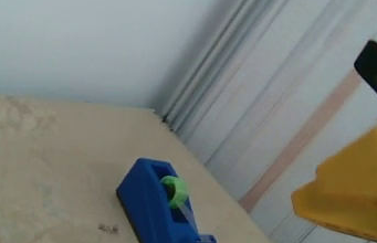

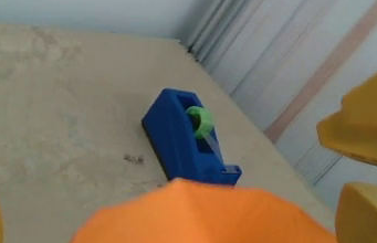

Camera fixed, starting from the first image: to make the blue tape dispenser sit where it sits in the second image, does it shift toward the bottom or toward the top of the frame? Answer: Toward the top
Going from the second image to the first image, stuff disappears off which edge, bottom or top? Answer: Bottom
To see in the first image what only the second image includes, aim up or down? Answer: Down
